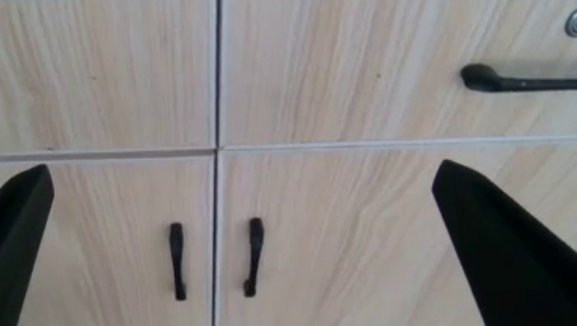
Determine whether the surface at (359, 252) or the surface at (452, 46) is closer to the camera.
The surface at (452, 46).
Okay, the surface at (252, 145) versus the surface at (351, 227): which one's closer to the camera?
The surface at (252, 145).
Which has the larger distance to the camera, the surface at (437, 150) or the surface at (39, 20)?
The surface at (437, 150).
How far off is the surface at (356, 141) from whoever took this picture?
0.424 meters.
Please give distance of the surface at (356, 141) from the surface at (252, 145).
0.086 meters.
